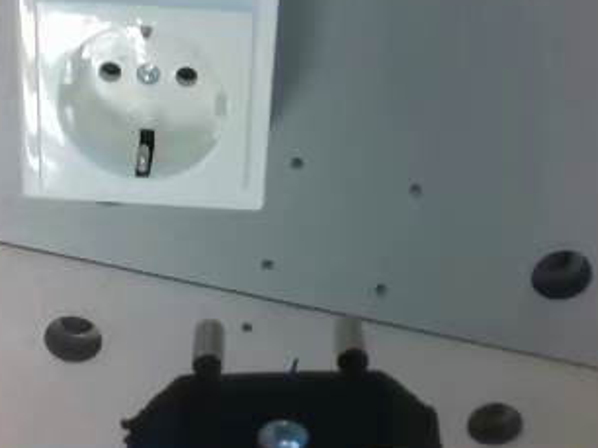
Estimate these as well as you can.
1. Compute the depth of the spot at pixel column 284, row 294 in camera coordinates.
36.5 cm
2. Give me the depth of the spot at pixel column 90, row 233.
35.3 cm
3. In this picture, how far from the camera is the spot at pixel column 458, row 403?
38.9 cm
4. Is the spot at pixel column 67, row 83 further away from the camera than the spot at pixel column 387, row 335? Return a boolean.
false
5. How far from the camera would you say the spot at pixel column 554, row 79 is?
33.1 cm
